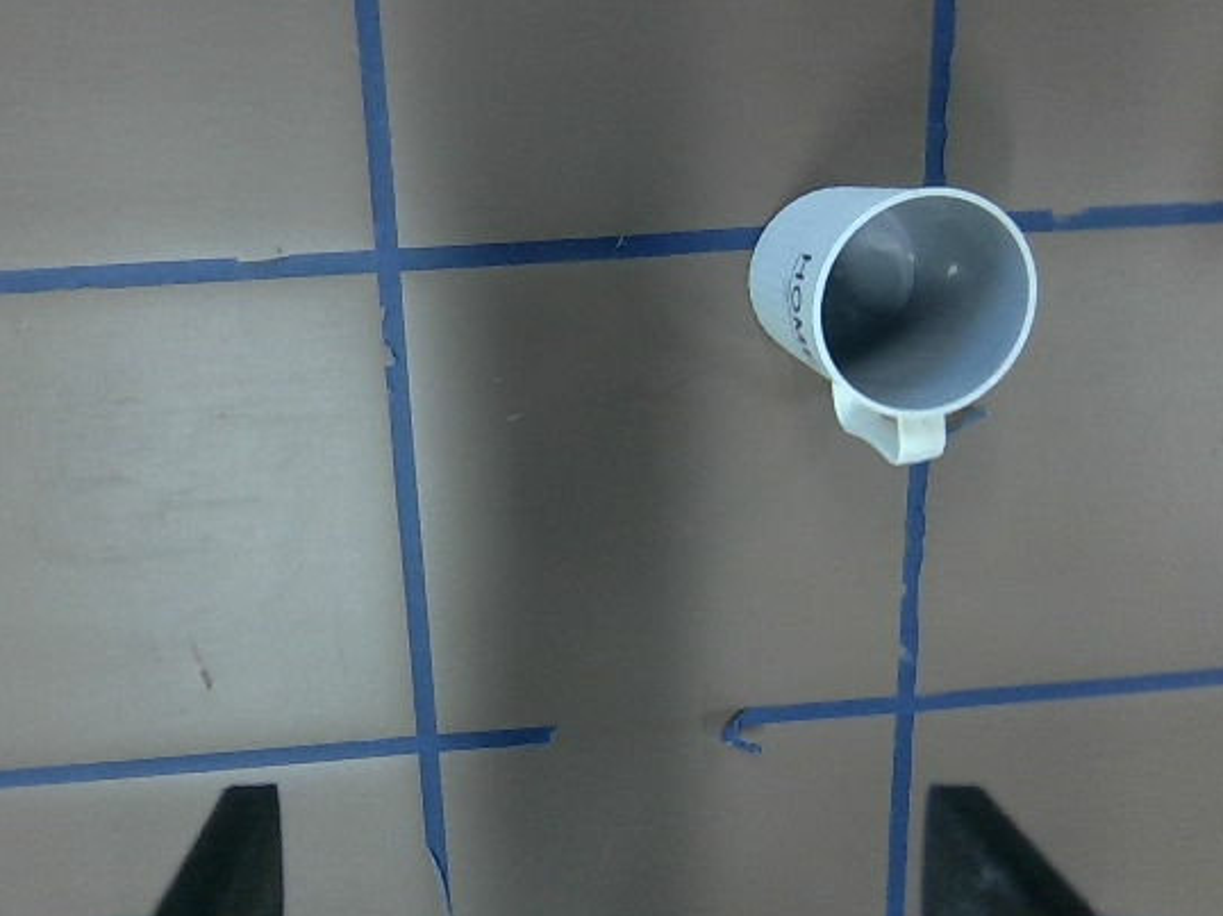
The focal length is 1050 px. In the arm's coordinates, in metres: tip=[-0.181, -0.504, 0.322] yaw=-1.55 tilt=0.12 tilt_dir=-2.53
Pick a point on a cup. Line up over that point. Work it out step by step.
Cup: pixel (899, 292)
Going straight down, the gripper lands at: (496, 411)
Error right in the picture: about 0.178 m
Error up in the picture: about 0.049 m
Picture right, in the arm's axes = (cos(yaw), sin(yaw)) = (cos(-1.55), sin(-1.55)) = (0.021, -1.000)
Picture up, in the arm's axes = (-sin(yaw), cos(yaw)) = (1.000, 0.021)
Move = error right * picture right + error up * picture up = 0.178 * (0.021, -1.000) + 0.049 * (1.000, 0.021) = (0.053, -0.177) m
Goal = tip + move = (-0.181, -0.504) + (0.053, -0.177) = (-0.128, -0.681) m
Length of the move = sqrt(0.053^2 + (-0.177)^2) = 0.185 m
Lined up to begin with (within 0.02 m)? 0.185 >= 0.02, so no
